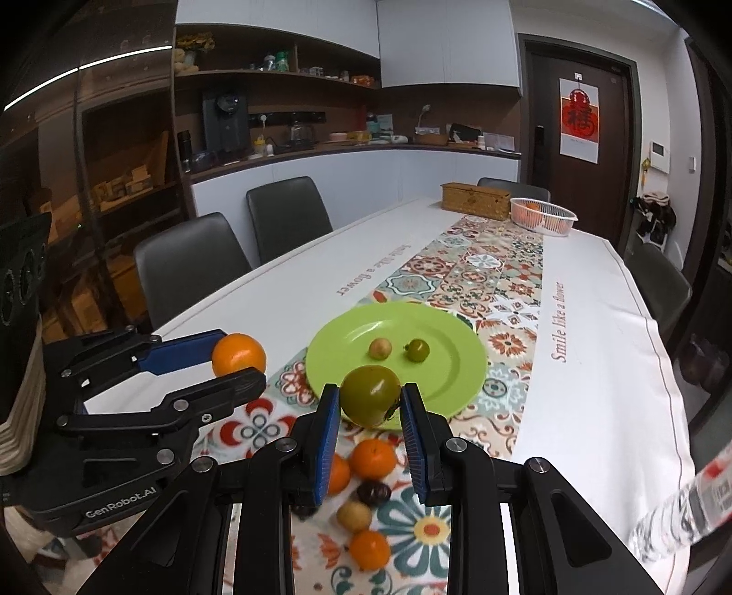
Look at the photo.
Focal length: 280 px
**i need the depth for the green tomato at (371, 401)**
11.2 cm

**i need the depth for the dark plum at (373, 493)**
19.2 cm

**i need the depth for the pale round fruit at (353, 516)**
17.4 cm

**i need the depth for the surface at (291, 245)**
112.8 cm

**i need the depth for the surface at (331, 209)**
144.2 cm

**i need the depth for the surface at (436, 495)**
6.6 cm

